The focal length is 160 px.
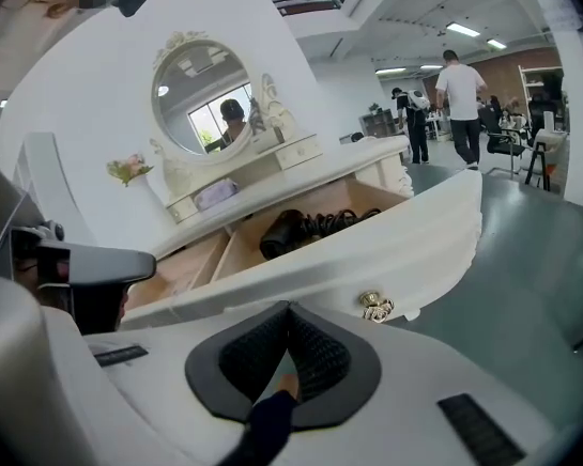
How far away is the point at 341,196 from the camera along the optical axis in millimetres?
388

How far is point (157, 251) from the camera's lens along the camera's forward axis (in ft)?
1.098

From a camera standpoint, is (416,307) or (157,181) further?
(157,181)

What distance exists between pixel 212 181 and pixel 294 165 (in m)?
0.316

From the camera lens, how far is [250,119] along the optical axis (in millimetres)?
517

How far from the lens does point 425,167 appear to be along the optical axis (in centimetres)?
219.9

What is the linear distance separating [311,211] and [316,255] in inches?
10.19

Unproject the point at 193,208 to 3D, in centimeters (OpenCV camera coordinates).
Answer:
(-39.9, -9.3, 58.9)

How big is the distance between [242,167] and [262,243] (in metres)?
0.388

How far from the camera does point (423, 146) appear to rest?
2344mm

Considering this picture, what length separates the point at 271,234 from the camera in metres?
0.309

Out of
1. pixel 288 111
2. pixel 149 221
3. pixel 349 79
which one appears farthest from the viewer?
pixel 349 79

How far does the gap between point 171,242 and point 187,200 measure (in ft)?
1.014

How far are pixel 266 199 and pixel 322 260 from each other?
0.213 meters

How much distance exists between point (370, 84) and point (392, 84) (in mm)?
729

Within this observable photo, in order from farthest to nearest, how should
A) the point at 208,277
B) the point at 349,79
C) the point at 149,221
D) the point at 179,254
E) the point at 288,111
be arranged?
the point at 349,79 → the point at 288,111 → the point at 149,221 → the point at 179,254 → the point at 208,277

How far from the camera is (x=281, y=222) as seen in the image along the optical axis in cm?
33.4

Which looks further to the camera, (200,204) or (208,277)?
(200,204)

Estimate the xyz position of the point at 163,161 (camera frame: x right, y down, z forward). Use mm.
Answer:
(-588, -316, 578)

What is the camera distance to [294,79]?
523 mm

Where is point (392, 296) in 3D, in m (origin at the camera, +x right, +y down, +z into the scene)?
(0.099, 0.064, 0.142)

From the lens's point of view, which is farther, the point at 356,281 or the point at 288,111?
the point at 288,111

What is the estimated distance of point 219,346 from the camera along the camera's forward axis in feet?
0.189
